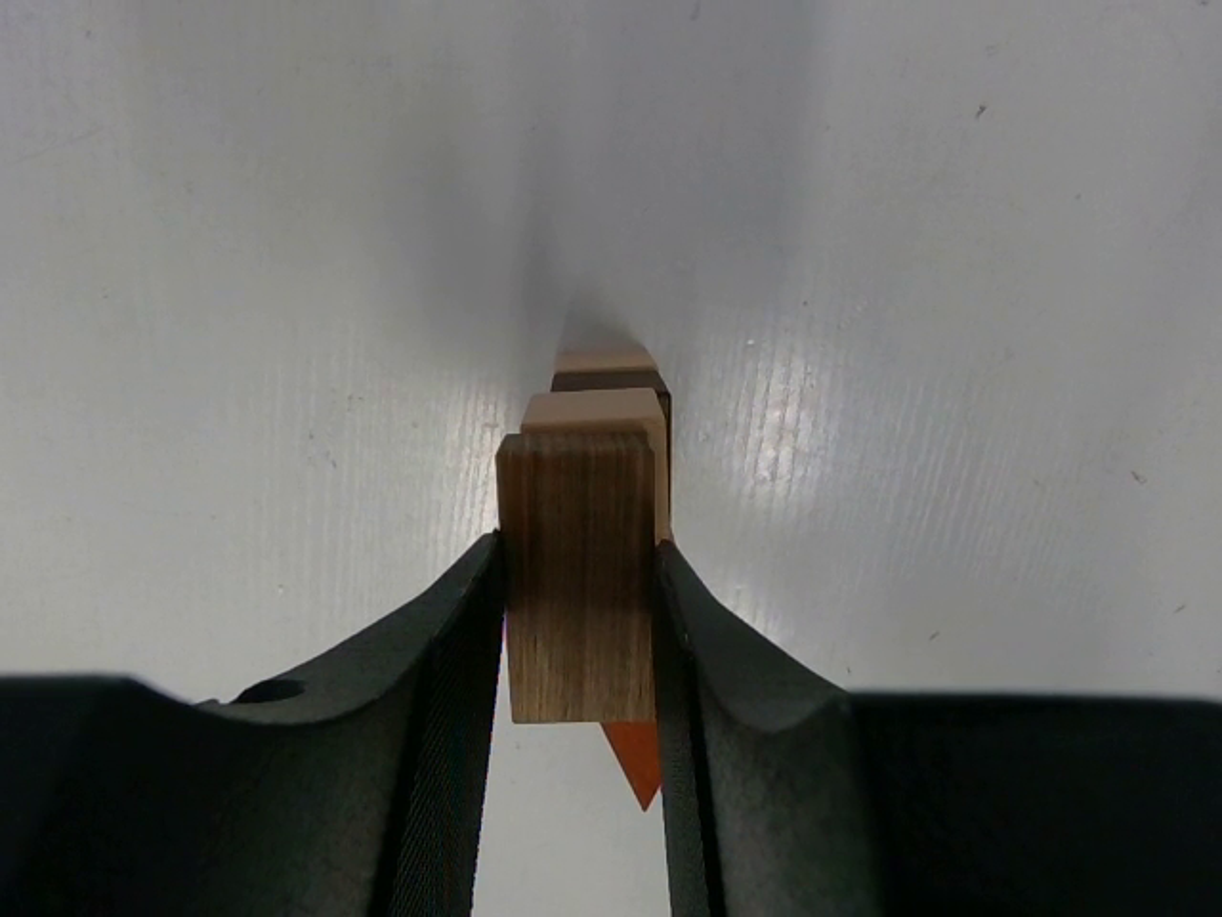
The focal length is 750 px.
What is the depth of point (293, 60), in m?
0.209
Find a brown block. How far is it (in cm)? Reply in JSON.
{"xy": [575, 491], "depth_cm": 14.2}
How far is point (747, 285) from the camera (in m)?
0.233
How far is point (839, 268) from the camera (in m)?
0.232
